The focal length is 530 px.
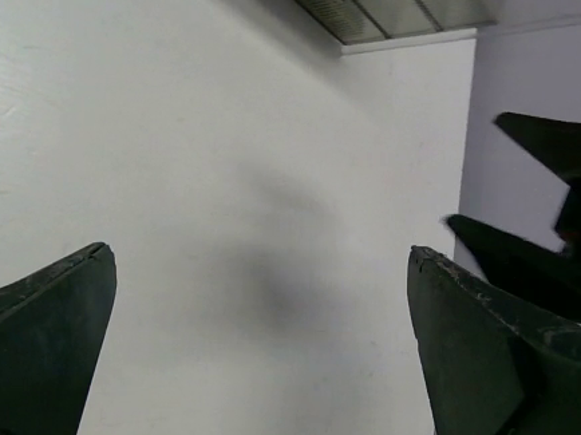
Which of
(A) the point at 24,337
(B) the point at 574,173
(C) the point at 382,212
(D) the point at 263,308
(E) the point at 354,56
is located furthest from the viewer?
(C) the point at 382,212

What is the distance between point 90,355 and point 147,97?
250 mm

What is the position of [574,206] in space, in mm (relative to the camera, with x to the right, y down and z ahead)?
(187, -7, 347)

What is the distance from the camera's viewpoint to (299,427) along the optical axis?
518mm

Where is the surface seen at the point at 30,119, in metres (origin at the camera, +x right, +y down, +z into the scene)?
(-0.146, -0.055, 0.287)

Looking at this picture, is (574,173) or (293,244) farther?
(293,244)

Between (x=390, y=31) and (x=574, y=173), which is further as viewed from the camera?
(x=390, y=31)

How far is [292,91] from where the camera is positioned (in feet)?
1.56

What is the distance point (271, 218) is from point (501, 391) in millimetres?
380

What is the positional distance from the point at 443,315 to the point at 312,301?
0.41 m

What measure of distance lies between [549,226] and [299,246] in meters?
0.50

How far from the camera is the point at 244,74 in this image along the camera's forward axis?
0.42 metres

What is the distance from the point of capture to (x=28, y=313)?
99 mm

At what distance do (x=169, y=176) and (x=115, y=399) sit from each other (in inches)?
6.06

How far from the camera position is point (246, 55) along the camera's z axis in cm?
42.5

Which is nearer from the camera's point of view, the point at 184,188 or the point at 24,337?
the point at 24,337

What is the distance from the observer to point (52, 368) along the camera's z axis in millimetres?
111

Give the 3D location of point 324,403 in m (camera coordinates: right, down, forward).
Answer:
(0.035, 0.193, 0.552)

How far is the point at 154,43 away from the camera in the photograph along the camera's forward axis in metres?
0.35

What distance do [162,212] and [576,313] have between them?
263 mm

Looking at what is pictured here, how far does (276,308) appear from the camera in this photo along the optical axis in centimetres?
47.8

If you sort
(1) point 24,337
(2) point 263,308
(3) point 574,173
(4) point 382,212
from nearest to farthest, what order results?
1. (1) point 24,337
2. (3) point 574,173
3. (2) point 263,308
4. (4) point 382,212

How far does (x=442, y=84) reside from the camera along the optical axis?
0.76 m
